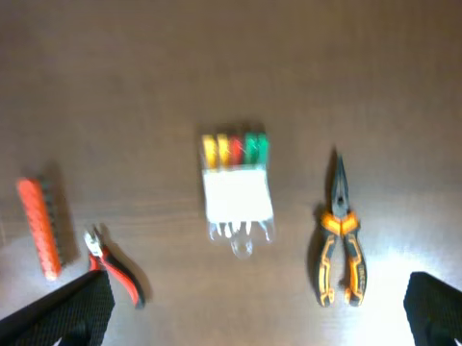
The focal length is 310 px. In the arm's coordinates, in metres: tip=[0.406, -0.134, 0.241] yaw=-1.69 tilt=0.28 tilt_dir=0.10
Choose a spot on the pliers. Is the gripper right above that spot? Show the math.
Pliers: pixel (100, 256)
Going straight down, the gripper lands at: (270, 169)
Offset right in the picture ≈ -0.198 m
Offset up in the picture ≈ -0.105 m
Picture right, in the arm's axes = (cos(yaw), sin(yaw)) = (cos(-1.69), sin(-1.69)) = (-0.119, -0.993)
Picture up, in the arm's axes = (-sin(yaw), cos(yaw)) = (0.993, -0.119)
Move = offset right × picture right + offset up × picture up = -0.198 × (-0.119, -0.993) + (-0.105) × (0.993, -0.119) = (-0.081, 0.209) m
Target = tip + move = (0.406, -0.134) + (-0.081, 0.209) = (0.325, 0.075) m
Distance to move = √((-0.081)² + 0.209²) = 0.224 m
Lined up (within 0.02 m)? 0.224 ≥ 0.02, so no
